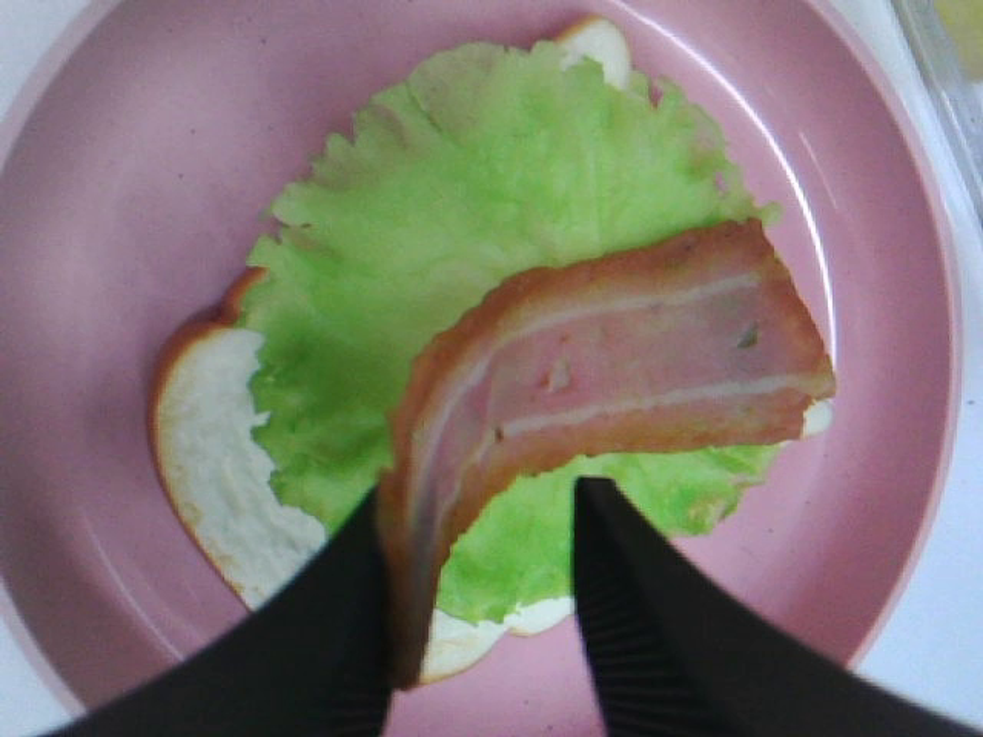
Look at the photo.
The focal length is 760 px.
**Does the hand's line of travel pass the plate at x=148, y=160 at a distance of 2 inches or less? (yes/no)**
No

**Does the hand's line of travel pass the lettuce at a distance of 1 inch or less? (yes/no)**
No

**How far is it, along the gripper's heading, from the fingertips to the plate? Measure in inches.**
2.3 inches

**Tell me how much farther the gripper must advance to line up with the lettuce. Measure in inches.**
2.1 inches

